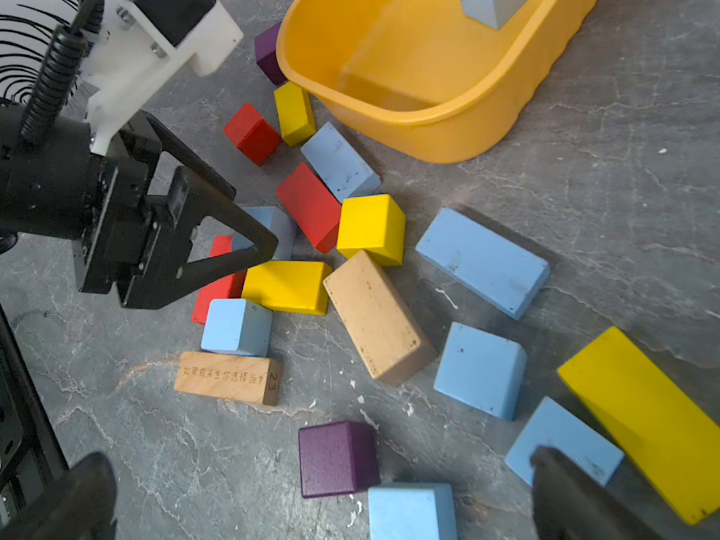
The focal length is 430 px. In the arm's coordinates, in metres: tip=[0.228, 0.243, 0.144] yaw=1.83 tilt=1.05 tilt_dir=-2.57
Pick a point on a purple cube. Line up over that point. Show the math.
Purple cube: at (336, 458)
Spot straight below the gripper: (461, 475)
Offset right in the picture: about -0.050 m
Offset up in the picture: about 0.006 m
Picture right, in the arm's axes = (cos(yaw), sin(yaw)) = (cos(1.83), sin(1.83)) = (-0.256, 0.967)
Picture up, in the arm's axes = (-sin(yaw), cos(yaw)) = (-0.967, -0.256)
Move = offset right * picture right + offset up * picture up = -0.050 * (-0.256, 0.967) + 0.006 * (-0.967, -0.256) = (0.007, -0.050) m
Goal = tip + move = (0.228, 0.243) + (0.007, -0.050) = (0.235, 0.193) m
Distance to move = sqrt(0.007^2 + (-0.050)^2) = 0.050 m
Already lined up (within 0.02 m)? 0.050 >= 0.02, so no
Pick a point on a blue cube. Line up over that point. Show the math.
Blue cube: at (412, 531)
Spot straight below the gripper: (461, 475)
Offset right in the picture: about -0.016 m
Offset up in the picture: about -0.020 m
Picture right, in the arm's axes = (cos(yaw), sin(yaw)) = (cos(1.83), sin(1.83)) = (-0.256, 0.967)
Picture up, in the arm's axes = (-sin(yaw), cos(yaw)) = (-0.967, -0.256)
Move = offset right * picture right + offset up * picture up = -0.016 * (-0.256, 0.967) + (-0.020) * (-0.967, -0.256) = (0.023, -0.010) m
Goal = tip + move = (0.228, 0.243) + (0.023, -0.010) = (0.251, 0.233) m
Distance to move = sqrt(0.023^2 + (-0.010)^2) = 0.025 m
Already lined up (within 0.02 m)? 0.025 >= 0.02, so no
